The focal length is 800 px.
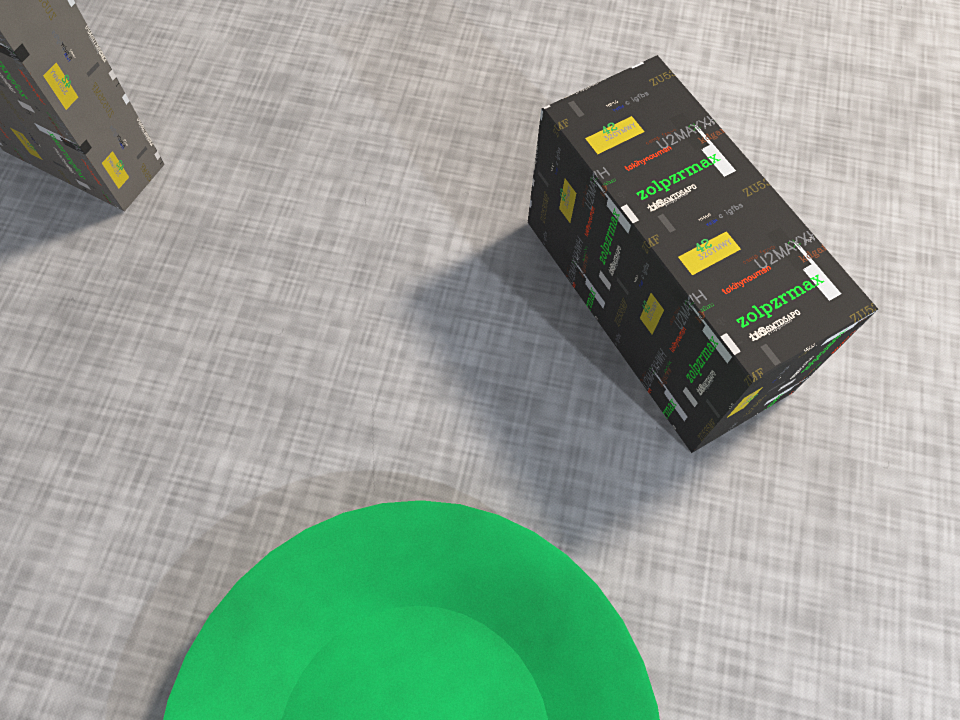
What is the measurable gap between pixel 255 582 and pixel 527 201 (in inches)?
9.84

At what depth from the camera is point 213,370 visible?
1.360ft

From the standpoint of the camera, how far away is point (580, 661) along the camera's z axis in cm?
34.9

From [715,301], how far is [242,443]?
0.23m

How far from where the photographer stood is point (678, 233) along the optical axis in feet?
1.11

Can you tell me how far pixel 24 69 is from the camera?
35.3 centimetres

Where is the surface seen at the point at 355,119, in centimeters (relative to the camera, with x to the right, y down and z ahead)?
(-7.4, -14.4, 48.1)

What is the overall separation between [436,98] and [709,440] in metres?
0.26

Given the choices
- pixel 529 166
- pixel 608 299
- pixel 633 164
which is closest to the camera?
pixel 633 164

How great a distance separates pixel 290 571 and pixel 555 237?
0.21 m

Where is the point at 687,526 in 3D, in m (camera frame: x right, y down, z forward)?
(0.099, 0.080, 0.386)

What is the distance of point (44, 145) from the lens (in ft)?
1.39

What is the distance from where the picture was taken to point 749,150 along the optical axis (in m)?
0.48

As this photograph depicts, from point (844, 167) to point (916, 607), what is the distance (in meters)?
0.25

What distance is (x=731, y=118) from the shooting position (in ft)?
1.59

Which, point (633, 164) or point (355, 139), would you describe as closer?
point (633, 164)

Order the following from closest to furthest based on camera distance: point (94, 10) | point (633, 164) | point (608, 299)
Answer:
point (633, 164) < point (608, 299) < point (94, 10)

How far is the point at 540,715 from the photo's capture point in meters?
0.35

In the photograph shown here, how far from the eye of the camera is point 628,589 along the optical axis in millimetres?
373

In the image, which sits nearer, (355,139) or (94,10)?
(355,139)

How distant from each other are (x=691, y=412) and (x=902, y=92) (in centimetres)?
27.5

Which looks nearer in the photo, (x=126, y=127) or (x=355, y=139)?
(x=126, y=127)

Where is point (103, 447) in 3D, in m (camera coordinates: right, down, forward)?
(-0.186, 0.043, 0.397)
